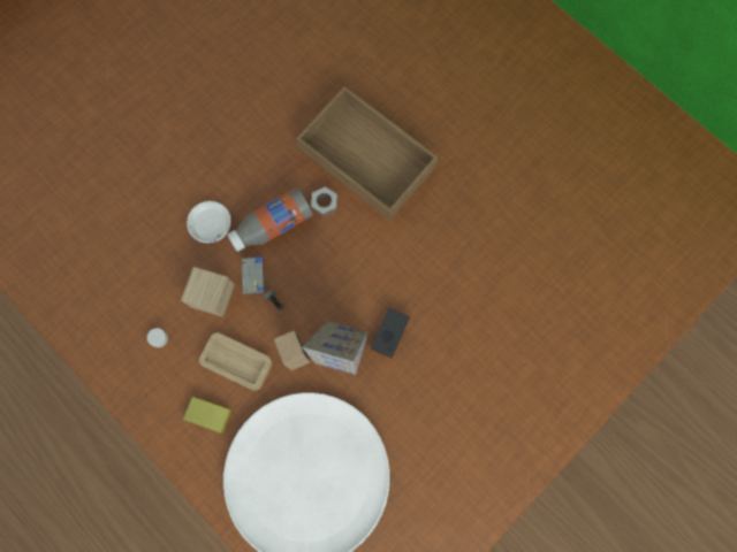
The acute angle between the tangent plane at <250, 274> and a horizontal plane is 0 deg.
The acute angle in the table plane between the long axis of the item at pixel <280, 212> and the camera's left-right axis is 32 deg.
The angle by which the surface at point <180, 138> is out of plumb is 90 deg.
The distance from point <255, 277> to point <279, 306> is 5.9cm.
